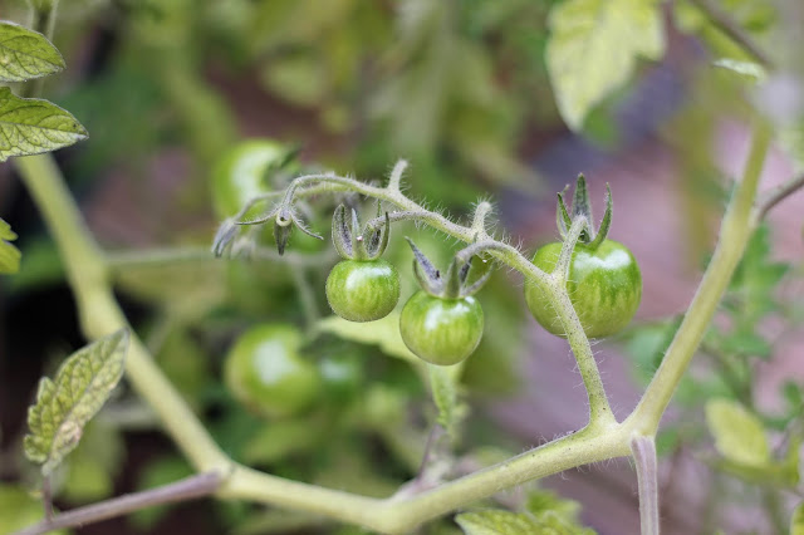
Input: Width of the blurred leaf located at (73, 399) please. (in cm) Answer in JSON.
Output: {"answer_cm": 1.1}
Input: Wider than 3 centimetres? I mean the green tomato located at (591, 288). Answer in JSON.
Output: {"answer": false}
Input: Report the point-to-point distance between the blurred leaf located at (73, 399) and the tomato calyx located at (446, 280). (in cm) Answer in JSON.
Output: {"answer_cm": 8.0}
